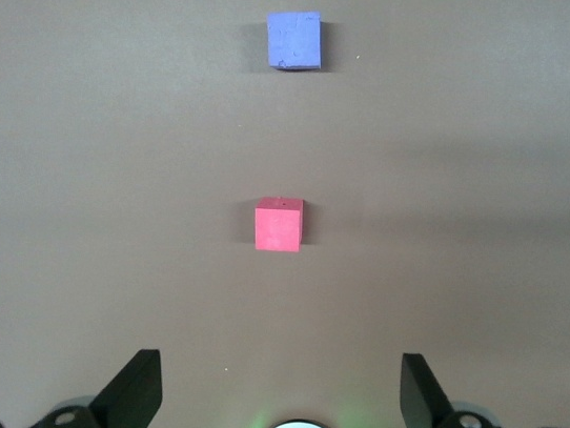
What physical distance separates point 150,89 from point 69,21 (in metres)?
0.133

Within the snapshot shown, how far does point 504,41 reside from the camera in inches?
20.01

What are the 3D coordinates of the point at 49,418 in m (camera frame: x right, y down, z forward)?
(-0.062, 0.054, 0.109)

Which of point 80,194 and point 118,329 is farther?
point 118,329

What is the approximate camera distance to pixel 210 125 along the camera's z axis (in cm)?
57.8

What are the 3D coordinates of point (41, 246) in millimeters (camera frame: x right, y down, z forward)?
(-383, 52, 659)

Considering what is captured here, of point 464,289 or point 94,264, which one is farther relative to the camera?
point 94,264

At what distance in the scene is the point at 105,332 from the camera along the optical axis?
27.28 inches

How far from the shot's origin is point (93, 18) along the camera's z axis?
0.554 metres

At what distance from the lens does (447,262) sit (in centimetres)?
59.8

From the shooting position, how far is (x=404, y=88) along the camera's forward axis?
537mm

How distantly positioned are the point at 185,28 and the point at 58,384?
0.637 metres

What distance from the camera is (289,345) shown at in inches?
26.17

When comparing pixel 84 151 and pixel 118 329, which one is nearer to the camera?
pixel 84 151

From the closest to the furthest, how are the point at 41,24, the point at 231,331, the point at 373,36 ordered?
the point at 373,36 < the point at 41,24 < the point at 231,331

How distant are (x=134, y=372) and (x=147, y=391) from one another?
0.013m

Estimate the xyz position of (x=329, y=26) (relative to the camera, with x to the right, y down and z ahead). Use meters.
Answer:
(0.058, -0.242, 0.526)

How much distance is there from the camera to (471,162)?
1.818ft

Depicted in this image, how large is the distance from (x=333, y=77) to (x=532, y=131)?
280 mm

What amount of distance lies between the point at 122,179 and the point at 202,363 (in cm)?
32.9

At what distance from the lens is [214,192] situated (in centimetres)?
60.6

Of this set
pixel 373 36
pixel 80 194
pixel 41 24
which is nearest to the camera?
pixel 373 36

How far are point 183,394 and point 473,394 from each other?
49.7cm
